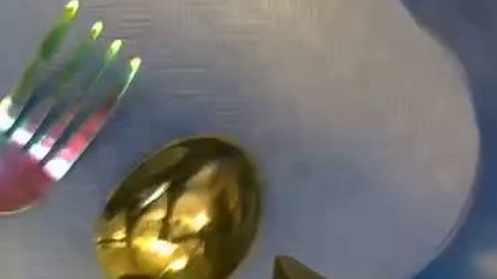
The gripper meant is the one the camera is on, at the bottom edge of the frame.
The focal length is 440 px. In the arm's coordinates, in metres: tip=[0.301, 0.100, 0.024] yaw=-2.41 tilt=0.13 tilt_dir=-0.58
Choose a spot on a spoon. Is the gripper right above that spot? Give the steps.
Spoon: at (174, 212)
Where the gripper would land: (235, 246)
Offset right in the picture: about -0.018 m
Offset up in the picture: about 0.011 m
Picture right, in the arm's axes = (cos(yaw), sin(yaw)) = (cos(-2.41), sin(-2.41)) = (-0.744, -0.668)
Picture up, in the arm's axes = (-sin(yaw), cos(yaw)) = (0.668, -0.744)
Move = offset right * picture right + offset up * picture up = -0.018 * (-0.744, -0.668) + 0.011 * (0.668, -0.744) = (0.021, 0.004) m
Goal = tip + move = (0.301, 0.100) + (0.021, 0.004) = (0.322, 0.104) m
Length of the move = sqrt(0.021^2 + 0.004^2) = 0.021 m
Lined up (within 0.02 m)? 0.021 >= 0.02, so no
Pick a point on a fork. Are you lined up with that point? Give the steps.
Fork: at (30, 130)
Where the gripper would land: (235, 246)
Offset right in the picture: about -0.062 m
Offset up in the picture: about 0.033 m
Picture right, in the arm's axes = (cos(yaw), sin(yaw)) = (cos(-2.41), sin(-2.41)) = (-0.744, -0.668)
Picture up, in the arm's axes = (-sin(yaw), cos(yaw)) = (0.668, -0.744)
Move = offset right * picture right + offset up * picture up = -0.062 * (-0.744, -0.668) + 0.033 * (0.668, -0.744) = (0.068, 0.017) m
Goal = tip + move = (0.301, 0.100) + (0.068, 0.017) = (0.369, 0.117) m
Length of the move = sqrt(0.068^2 + 0.017^2) = 0.070 m
Lined up (within 0.02 m)? 0.070 >= 0.02, so no
